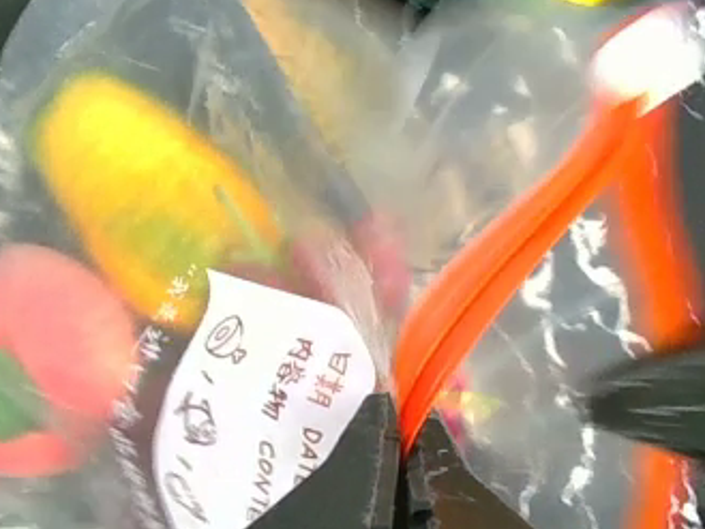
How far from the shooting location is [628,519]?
0.428 meters

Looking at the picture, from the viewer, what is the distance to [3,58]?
0.337 meters

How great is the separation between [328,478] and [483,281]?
5.2 cm

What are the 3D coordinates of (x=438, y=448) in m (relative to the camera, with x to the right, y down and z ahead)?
(0.012, 0.026, 0.116)

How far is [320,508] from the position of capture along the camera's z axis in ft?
0.305

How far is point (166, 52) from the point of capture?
361 millimetres

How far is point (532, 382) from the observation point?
41.4 centimetres

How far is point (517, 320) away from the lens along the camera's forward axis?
415mm

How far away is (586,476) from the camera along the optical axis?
421mm

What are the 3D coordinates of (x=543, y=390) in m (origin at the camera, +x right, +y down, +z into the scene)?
(0.097, 0.064, 0.416)

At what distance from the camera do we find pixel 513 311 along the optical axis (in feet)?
1.357

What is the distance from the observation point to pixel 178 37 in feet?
1.192

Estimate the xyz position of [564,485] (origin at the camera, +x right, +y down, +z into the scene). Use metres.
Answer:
(0.108, 0.113, 0.415)
